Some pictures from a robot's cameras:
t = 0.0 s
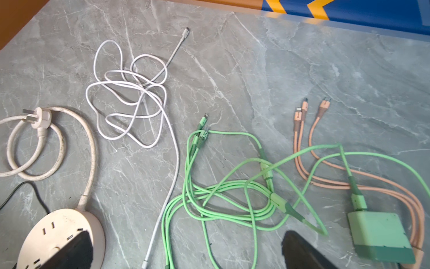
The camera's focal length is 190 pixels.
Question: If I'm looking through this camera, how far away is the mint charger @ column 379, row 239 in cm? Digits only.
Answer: 23.8

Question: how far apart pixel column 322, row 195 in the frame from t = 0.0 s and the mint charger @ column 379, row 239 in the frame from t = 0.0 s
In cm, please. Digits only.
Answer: 6.2

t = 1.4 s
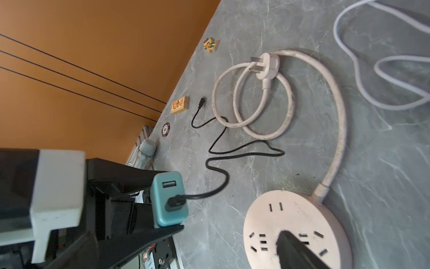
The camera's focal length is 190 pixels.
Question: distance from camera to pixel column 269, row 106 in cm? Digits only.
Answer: 30.7

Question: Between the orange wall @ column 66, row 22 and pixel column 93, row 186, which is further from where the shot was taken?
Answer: orange wall @ column 66, row 22

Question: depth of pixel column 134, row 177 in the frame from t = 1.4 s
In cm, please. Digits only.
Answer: 17.0

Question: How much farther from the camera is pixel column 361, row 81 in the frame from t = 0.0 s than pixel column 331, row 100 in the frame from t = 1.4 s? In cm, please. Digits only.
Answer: 9.7

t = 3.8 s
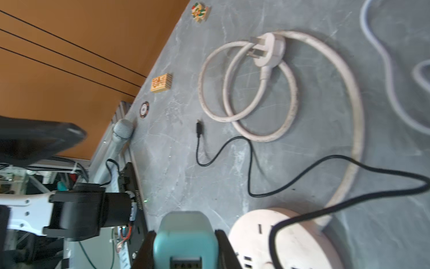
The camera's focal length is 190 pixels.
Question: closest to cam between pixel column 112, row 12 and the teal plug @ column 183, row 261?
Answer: teal plug @ column 183, row 261

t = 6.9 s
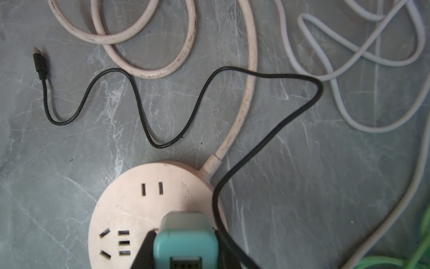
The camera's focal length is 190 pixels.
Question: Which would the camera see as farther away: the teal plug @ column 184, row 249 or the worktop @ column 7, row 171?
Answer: worktop

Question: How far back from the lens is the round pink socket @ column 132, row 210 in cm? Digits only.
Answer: 13.1

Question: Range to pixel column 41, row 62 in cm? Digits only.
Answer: 16.1

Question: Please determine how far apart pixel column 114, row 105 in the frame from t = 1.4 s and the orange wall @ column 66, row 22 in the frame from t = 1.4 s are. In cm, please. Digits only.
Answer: 23.2

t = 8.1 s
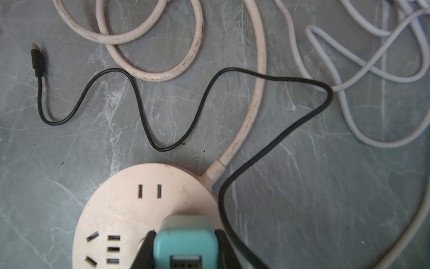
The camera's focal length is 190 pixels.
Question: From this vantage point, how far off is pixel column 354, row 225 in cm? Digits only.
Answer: 15.8

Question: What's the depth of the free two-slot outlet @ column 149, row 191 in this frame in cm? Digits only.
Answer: 12.0

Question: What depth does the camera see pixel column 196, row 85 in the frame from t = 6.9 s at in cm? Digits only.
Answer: 17.0

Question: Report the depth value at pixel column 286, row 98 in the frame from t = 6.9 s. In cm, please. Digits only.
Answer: 17.2

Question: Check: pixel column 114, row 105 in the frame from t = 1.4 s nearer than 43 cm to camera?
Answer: No

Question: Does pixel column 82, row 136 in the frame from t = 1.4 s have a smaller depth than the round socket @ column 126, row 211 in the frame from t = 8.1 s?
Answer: No

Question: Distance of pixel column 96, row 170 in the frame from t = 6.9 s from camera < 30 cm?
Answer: Yes

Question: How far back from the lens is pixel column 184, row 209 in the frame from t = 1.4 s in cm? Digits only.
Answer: 16.0

